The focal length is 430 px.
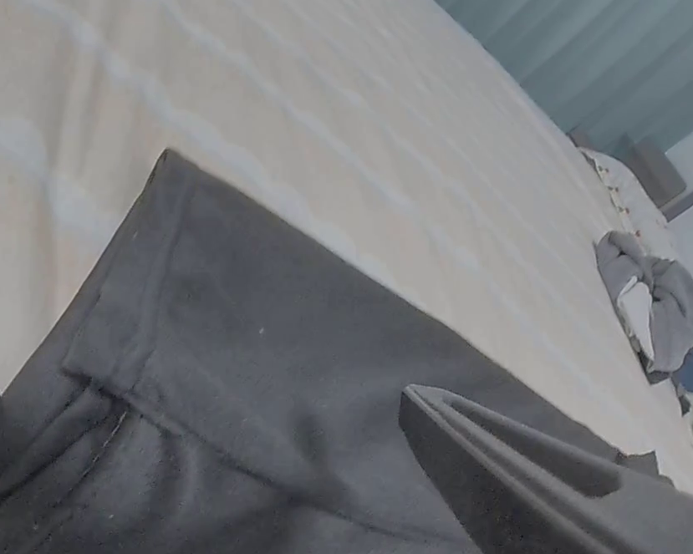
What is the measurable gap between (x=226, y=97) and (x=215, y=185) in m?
0.082

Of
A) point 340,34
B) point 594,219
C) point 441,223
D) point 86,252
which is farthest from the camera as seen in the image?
point 594,219

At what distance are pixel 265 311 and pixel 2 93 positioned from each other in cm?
12.6

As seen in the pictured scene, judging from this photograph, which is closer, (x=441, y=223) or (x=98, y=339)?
(x=98, y=339)

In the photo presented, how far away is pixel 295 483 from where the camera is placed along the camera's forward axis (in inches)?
5.08

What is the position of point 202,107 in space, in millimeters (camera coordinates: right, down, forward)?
(-67, -82, 192)

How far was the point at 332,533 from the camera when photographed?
13.6cm

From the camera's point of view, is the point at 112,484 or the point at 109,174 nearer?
the point at 112,484

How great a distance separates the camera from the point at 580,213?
0.787m

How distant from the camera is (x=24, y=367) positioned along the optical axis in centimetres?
9.2

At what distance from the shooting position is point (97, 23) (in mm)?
162

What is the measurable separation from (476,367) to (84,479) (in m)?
0.205

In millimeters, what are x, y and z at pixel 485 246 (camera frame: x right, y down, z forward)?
(111, -21, 358)

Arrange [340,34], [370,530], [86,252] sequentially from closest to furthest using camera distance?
[86,252] < [370,530] < [340,34]

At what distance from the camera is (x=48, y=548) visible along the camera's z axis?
0.075 meters

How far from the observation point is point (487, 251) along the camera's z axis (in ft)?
1.172

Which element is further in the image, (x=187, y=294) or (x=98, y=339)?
(x=187, y=294)

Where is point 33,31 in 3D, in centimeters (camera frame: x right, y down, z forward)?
(-12.9, -10.4, 13.2)

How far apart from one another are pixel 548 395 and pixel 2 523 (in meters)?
0.338

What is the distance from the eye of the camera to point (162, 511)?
0.098 metres

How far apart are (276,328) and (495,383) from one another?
0.156 m

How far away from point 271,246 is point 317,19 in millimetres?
299

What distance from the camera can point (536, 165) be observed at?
70.4 cm
